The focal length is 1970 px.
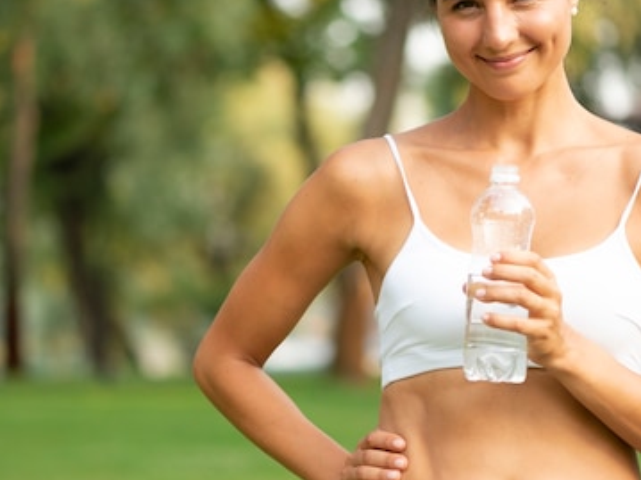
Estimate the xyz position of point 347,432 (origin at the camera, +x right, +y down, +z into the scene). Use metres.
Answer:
(0.24, 1.72, 17.59)

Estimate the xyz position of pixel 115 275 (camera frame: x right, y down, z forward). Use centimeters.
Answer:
(-431, 75, 4123)

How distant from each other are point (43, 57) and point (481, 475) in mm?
23917

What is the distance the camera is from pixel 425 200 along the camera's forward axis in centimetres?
285

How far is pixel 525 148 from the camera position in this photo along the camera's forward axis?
2891 mm

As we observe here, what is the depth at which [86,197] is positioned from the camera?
37.0 metres

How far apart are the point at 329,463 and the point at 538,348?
2.02 feet

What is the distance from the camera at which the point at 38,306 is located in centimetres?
5625

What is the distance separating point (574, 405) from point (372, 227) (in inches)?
15.5

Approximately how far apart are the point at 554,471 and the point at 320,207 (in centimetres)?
52

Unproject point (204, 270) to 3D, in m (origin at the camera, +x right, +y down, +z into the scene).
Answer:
(-2.74, 0.72, 46.46)

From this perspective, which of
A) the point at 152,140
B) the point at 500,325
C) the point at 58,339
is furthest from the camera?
the point at 58,339

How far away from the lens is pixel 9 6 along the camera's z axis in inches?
704

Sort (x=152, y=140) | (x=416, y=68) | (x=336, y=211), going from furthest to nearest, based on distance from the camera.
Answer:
(x=416, y=68), (x=152, y=140), (x=336, y=211)

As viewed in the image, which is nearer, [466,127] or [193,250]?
[466,127]

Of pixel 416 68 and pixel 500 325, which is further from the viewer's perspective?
pixel 416 68

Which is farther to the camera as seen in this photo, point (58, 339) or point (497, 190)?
point (58, 339)

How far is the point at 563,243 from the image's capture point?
2746 mm

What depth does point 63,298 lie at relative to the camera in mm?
51811

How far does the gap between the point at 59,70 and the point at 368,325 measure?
327 inches

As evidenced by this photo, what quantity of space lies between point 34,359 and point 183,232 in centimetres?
2638

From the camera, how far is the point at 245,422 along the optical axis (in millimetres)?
3139

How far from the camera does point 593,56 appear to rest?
3573 cm
